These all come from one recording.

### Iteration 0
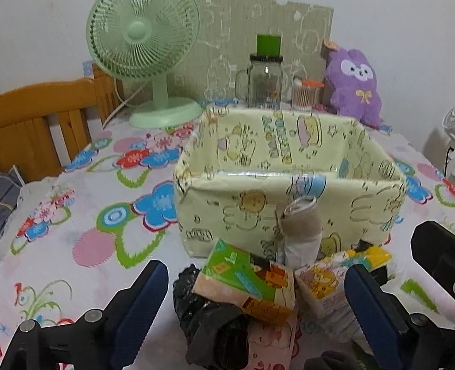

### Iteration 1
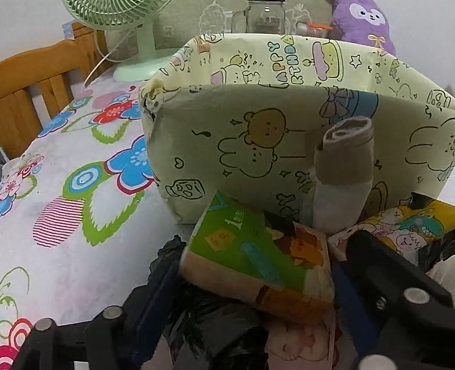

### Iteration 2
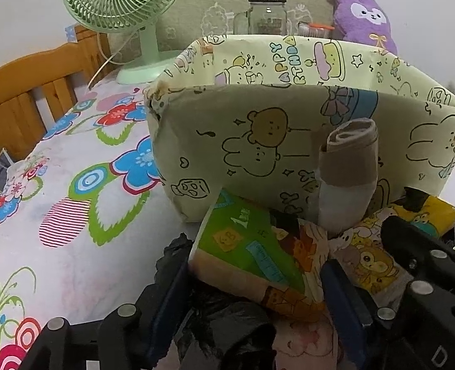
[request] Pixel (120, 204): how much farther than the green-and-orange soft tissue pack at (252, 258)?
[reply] 3.8 in
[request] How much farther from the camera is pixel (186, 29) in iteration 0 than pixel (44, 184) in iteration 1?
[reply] 6.6 in
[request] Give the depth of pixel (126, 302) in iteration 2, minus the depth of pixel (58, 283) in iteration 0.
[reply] -2.9 in
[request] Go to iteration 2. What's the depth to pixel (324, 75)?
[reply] 9.0 in
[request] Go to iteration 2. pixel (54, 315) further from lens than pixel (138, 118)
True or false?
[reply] false
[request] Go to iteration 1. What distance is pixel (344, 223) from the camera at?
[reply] 5.2 in
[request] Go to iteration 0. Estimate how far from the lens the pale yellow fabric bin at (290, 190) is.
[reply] 7.2 in
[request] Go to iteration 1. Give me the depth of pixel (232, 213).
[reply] 5.0 in
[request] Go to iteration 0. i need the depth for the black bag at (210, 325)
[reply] 5.5 in
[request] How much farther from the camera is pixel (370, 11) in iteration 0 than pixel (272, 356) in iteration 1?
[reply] 15.7 in
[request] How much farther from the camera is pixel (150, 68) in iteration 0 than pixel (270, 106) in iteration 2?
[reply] 12.5 in
